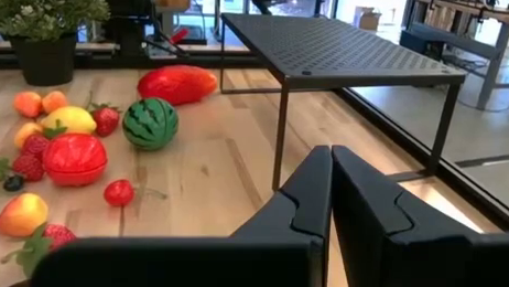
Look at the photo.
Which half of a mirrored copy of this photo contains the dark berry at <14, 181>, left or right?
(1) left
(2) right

2

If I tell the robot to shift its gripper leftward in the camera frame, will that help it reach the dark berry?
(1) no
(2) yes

2

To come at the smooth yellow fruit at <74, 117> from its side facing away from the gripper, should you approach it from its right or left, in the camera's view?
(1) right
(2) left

2

